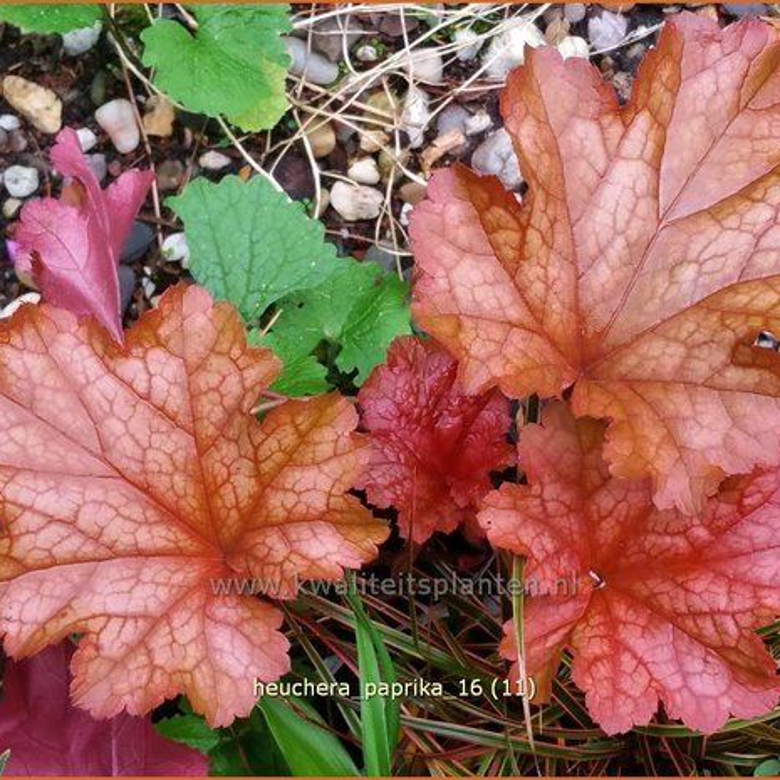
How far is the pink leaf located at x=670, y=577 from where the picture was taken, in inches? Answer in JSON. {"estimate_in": 13.2}
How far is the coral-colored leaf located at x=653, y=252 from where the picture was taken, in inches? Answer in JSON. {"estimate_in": 13.1}
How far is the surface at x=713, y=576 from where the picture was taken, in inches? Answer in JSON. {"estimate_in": 13.1}
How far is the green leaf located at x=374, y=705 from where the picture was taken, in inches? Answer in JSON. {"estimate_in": 13.3}
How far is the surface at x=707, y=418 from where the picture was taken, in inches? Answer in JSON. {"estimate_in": 12.9}
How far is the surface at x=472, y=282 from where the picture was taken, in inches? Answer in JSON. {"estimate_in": 13.0}
